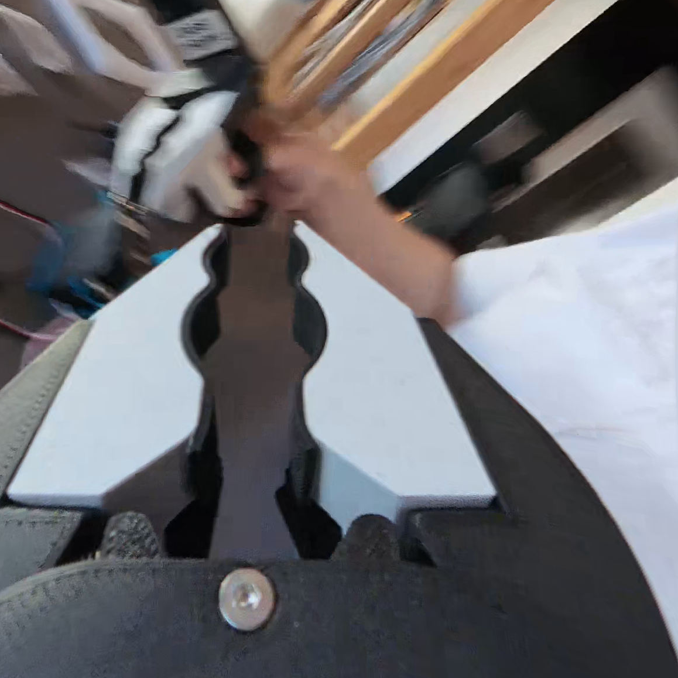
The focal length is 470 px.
[request] Can you tell how far the spot at pixel 432,548 is from the camera, in mm? Number only.
[reply] 66
[request] Compute the norm of the vector from the spot at pixel 495,472 to the spot at pixel 634,265. (in mm) Number only.
[reply] 283
[request] Next, the distance between the spot at pixel 155,103 and the spot at pixel 432,548. (in mm) Number only.
[reply] 320
[request] I need the depth offset of the spot at pixel 553,170 relative to the spot at pixel 155,103, please. (in mm) Number only.
[reply] 4070
[request] Which one is less deep in the scene, the spot at pixel 502,15 or the spot at pixel 495,472?
[reply] spot at pixel 495,472
[request] Please identify which of the spot at pixel 317,394 and the spot at pixel 634,265 is nearest the camera.
[reply] spot at pixel 317,394
[request] In three-dimensional space, how far apart are the spot at pixel 502,15 and the spot at pixel 553,170, in mm? Number only.
[reply] 2511
